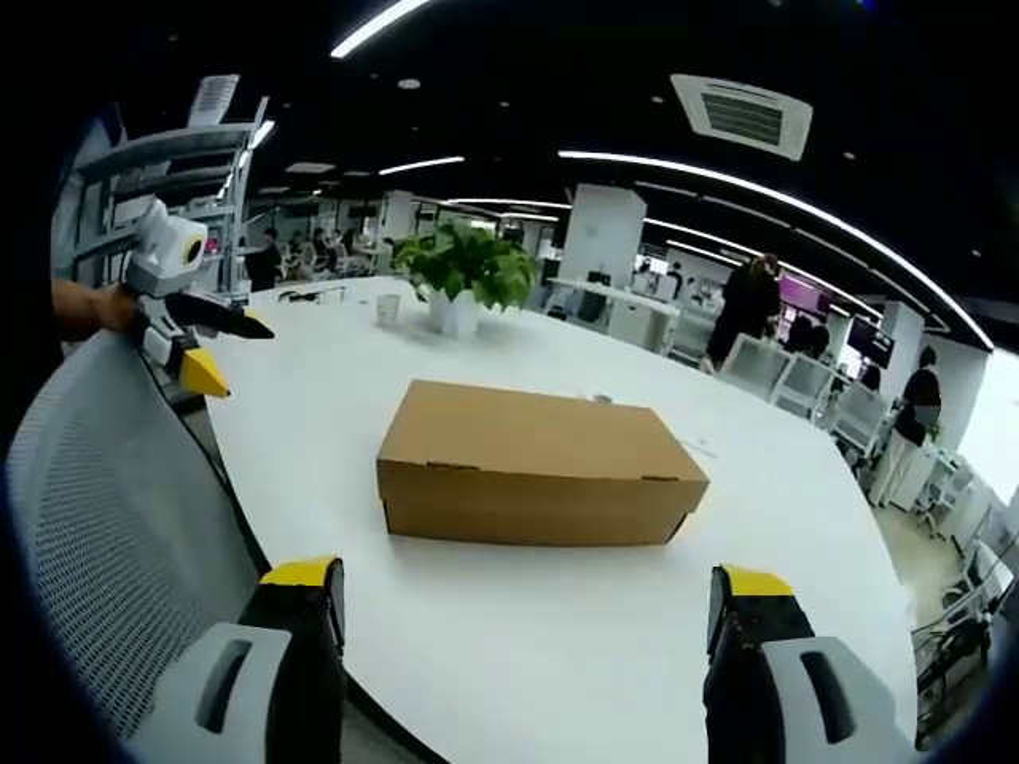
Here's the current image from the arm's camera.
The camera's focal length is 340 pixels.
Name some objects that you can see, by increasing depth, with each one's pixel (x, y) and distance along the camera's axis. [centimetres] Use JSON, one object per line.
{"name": "brown cardboard box", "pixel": [456, 462], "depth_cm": 25.0}
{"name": "green potted plant", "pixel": [456, 269], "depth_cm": 72.7}
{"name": "white office chair", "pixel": [755, 366], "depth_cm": 174.7}
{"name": "white office chair", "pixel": [806, 382], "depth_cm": 187.6}
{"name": "white office chair", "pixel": [693, 331], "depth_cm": 282.7}
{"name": "white cabinet", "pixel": [639, 325], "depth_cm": 307.8}

